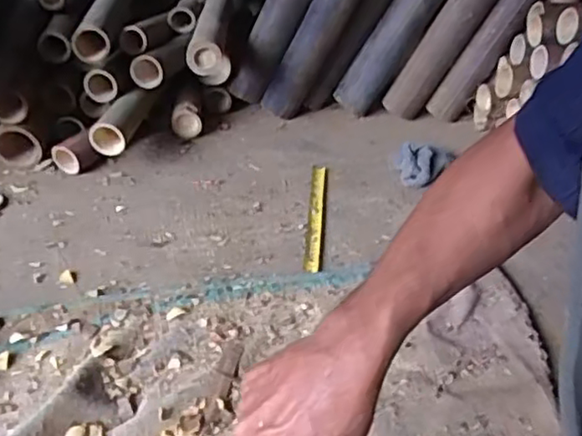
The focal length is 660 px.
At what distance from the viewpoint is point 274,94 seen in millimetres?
1244

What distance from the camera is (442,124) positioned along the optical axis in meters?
1.266

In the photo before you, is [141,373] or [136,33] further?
[136,33]

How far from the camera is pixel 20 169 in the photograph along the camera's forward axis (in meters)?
1.040

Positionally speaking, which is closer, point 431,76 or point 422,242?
point 422,242

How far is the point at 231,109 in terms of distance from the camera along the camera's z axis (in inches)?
49.81

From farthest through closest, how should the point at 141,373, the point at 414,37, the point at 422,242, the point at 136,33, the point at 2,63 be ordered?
the point at 414,37, the point at 136,33, the point at 2,63, the point at 141,373, the point at 422,242

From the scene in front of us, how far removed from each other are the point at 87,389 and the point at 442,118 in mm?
861

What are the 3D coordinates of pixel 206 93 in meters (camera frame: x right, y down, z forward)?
(-0.154, -0.228, 1.220)

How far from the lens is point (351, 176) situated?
43.02 inches

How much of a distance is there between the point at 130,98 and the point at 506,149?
754 mm

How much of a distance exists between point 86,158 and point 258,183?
0.887ft

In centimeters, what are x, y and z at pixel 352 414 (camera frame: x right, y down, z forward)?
(3.9, 12.3, 41.1)

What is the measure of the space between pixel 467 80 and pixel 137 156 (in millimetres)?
621

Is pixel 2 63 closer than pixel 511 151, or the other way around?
pixel 511 151

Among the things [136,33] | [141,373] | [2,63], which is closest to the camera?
[141,373]

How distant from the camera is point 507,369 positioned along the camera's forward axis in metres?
0.727

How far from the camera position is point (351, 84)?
4.089 ft

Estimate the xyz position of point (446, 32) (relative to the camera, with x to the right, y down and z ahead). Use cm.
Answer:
(28.5, -33.9, 119.4)

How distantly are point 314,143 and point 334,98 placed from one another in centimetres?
13.7

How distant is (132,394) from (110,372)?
3.4 centimetres

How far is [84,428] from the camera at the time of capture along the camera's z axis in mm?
628

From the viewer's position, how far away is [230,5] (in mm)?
1521
